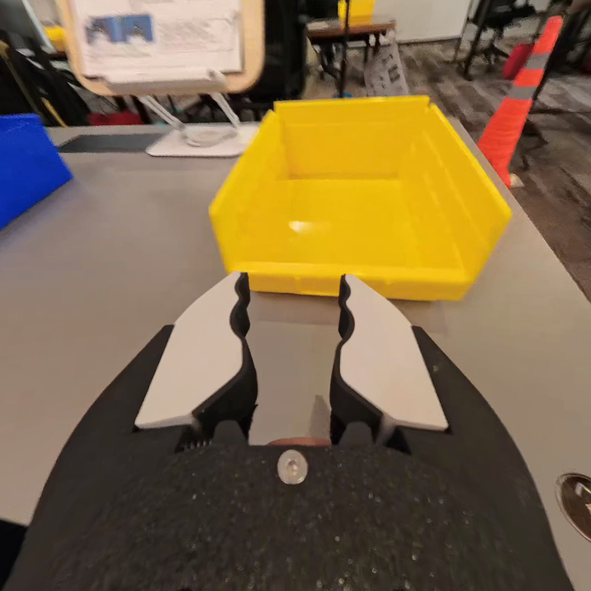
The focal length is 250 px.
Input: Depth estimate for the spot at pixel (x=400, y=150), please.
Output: 375 millimetres.
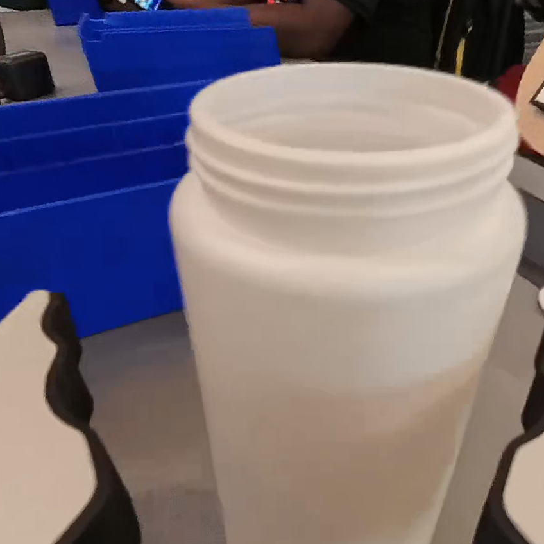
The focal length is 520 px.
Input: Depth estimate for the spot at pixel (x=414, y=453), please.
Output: 113 millimetres.
